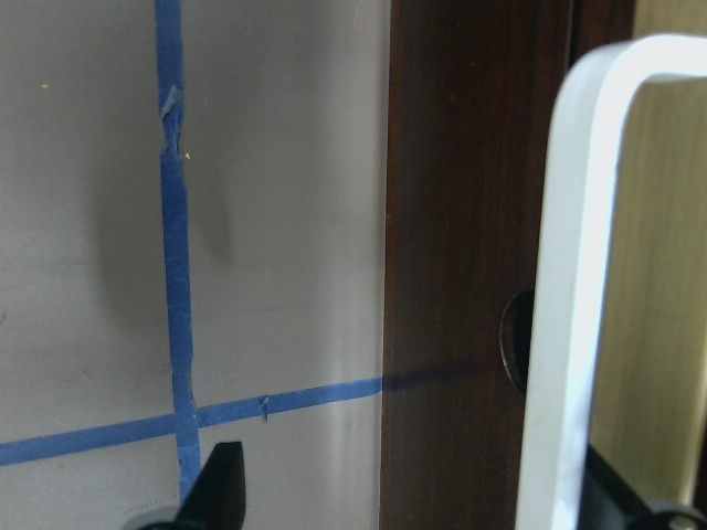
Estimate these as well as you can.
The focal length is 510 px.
So how far away from us is pixel (151, 483) in this picture? In centimeters, please. Roughly is fine.
Seen from the camera, pixel (151, 483) lies at a depth of 24cm.
Where in the image do you see a white curved bar, and how far from the camera (in centimeters)?
(574, 276), 11cm
What distance separates pixel (687, 186) from the camera? In centimeters, please. Roughly is fine.
Pixel (687, 186) is at a depth of 11cm.
Work out how far the dark brown panel seen at (475, 276) is from the camera's viewpoint. In centimeters, please. Roughly is fine.
The dark brown panel seen at (475, 276) is at a depth of 19cm.
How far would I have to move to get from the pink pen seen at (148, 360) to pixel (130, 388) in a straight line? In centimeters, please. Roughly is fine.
No pink pen in view, so I can't say.
